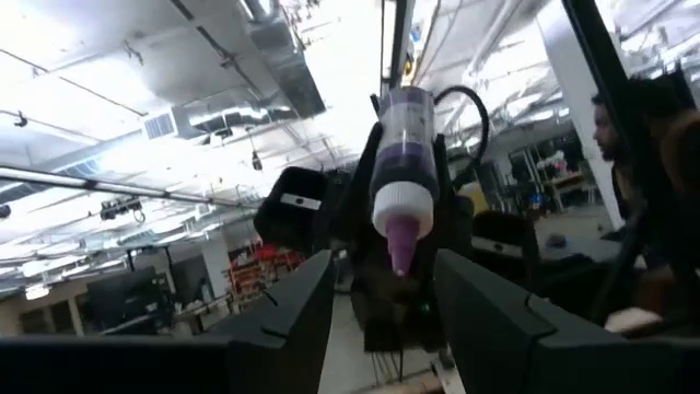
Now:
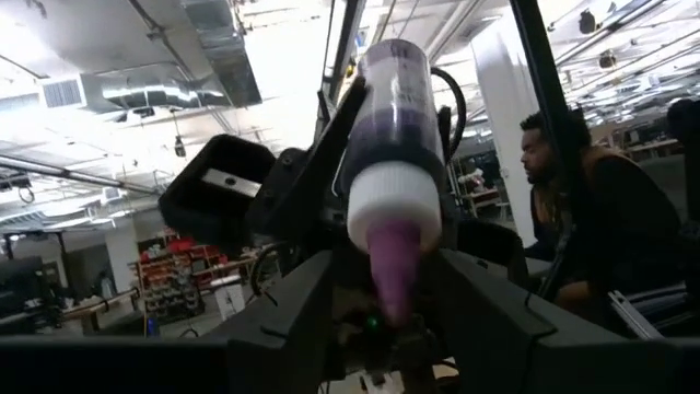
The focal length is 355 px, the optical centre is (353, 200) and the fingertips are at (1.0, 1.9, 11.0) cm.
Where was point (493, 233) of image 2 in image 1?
[505, 222]
